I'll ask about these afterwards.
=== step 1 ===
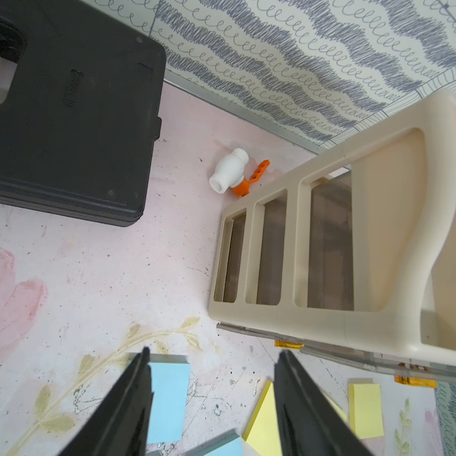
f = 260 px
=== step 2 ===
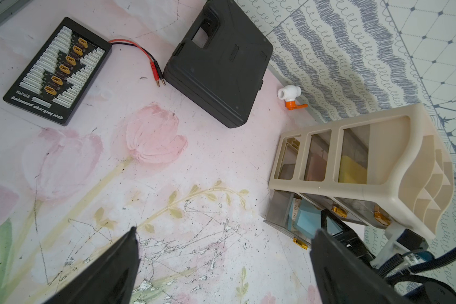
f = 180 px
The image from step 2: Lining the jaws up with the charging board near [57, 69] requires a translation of 24.6 cm left and 5.3 cm up.
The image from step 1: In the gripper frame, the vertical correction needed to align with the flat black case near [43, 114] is 6.2 cm up.
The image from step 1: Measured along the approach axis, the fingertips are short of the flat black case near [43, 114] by 20.7 cm.
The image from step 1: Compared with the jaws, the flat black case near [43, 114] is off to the left.
